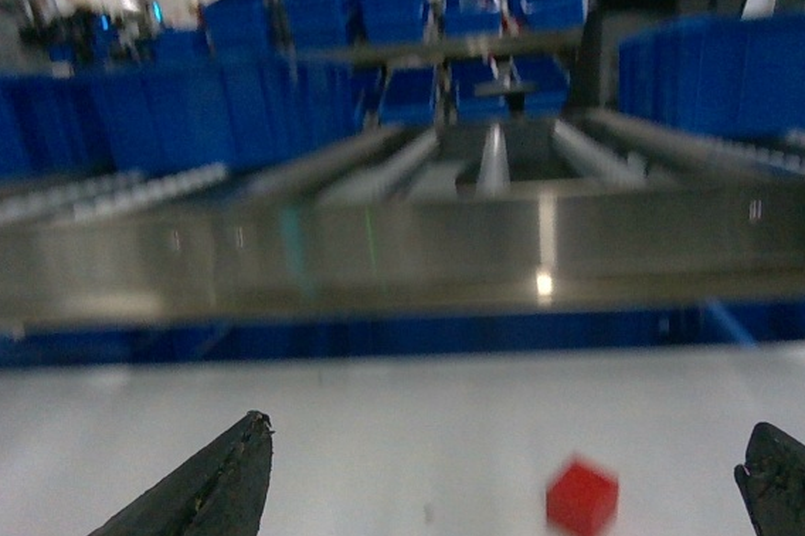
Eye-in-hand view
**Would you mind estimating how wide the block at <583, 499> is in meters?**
About 0.049 m

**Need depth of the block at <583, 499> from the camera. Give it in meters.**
About 0.352 m

